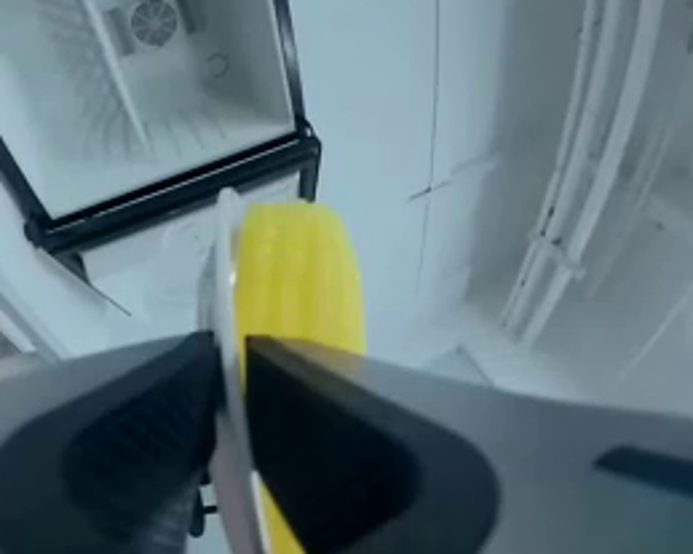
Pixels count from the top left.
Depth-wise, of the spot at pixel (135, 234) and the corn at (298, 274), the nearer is the corn at (298, 274).
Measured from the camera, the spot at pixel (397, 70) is 57.4 inches away.
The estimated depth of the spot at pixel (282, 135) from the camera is 23.9 inches.
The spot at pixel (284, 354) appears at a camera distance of 4.2 inches.
